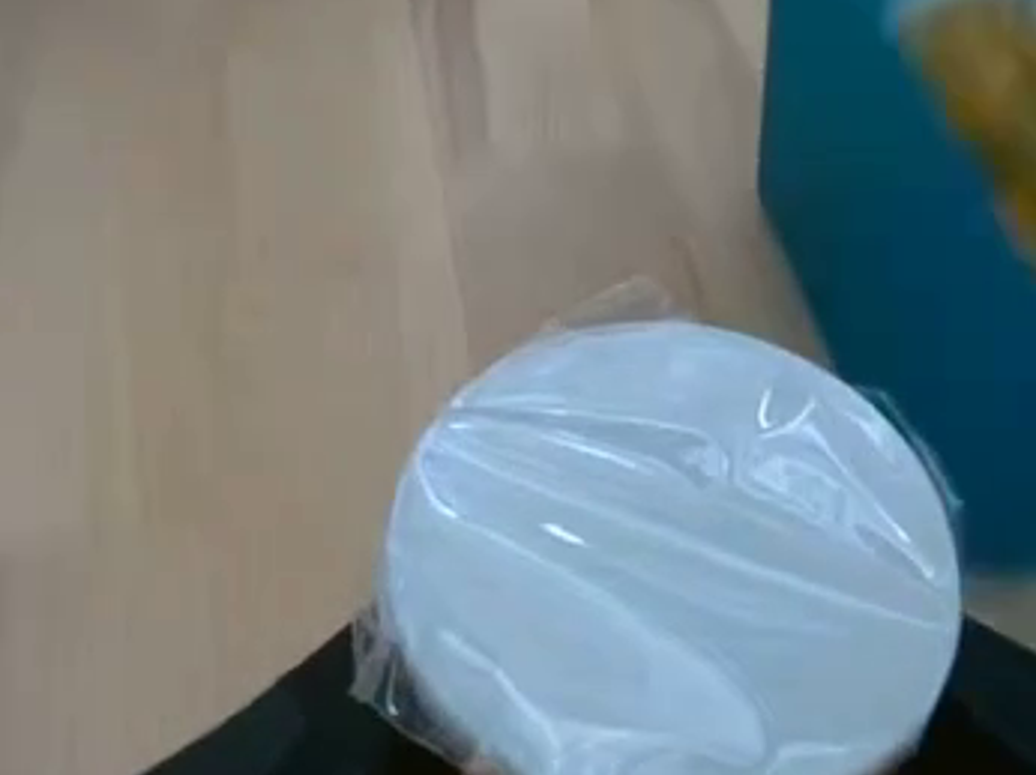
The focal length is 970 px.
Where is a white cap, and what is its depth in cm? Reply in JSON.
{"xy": [672, 602], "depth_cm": 7.3}
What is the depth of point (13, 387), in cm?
17.4
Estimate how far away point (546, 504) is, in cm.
7.9
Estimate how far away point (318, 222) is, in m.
0.200
